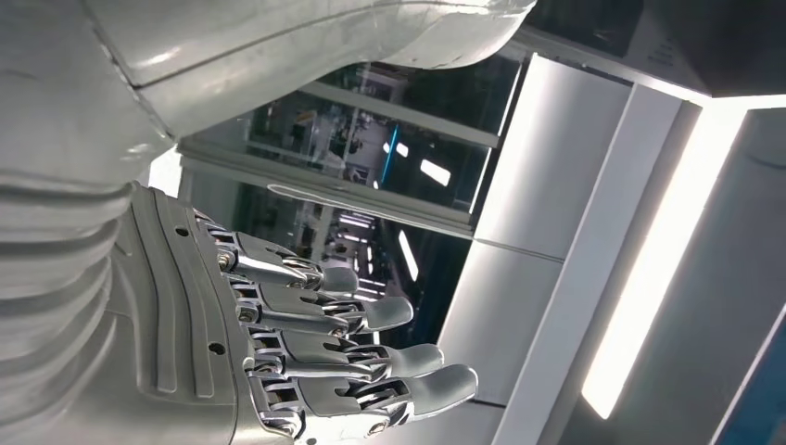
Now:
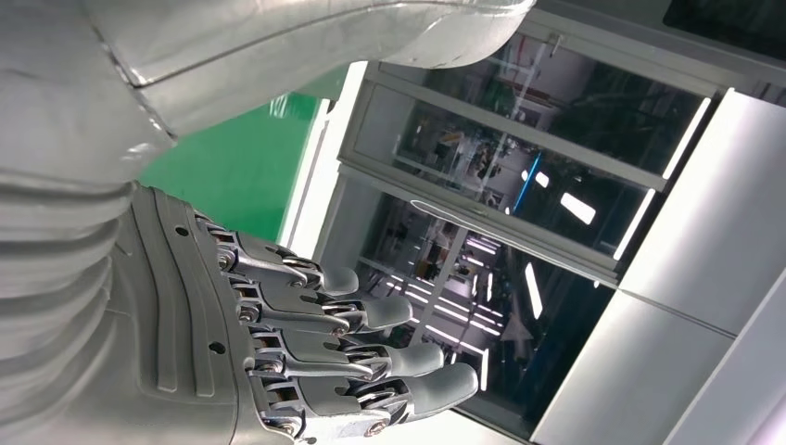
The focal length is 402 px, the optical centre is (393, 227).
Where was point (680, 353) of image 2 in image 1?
[530, 284]
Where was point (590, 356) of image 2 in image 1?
[462, 303]
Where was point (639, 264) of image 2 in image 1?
[486, 214]
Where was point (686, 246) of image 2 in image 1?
[522, 192]
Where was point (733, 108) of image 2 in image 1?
[539, 70]
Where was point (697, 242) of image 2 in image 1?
[529, 188]
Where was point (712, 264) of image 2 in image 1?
[542, 205]
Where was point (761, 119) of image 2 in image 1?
[560, 77]
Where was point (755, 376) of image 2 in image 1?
[582, 289]
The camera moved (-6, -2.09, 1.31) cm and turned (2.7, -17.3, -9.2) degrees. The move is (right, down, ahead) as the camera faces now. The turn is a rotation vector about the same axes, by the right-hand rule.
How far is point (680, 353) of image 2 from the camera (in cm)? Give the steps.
Match in image 1: (530, 284)
Lens distortion: small
Without the rotation = (530, 284) rotated by (-2.7, 17.3, 9.2) degrees = (673, 351)
Parallax in x = 673 - 680 = -7 px, too small to triangulate
Depth by eye ≈ 245.0 cm
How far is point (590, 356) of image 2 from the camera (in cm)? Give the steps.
Match in image 1: (462, 303)
Lens distortion: small
Without the rotation = (462, 303) rotated by (-2.7, 17.3, 9.2) degrees = (582, 353)
Parallax in x = 582 - 590 = -8 px, too small to triangulate
Depth by eye ≈ 263.7 cm
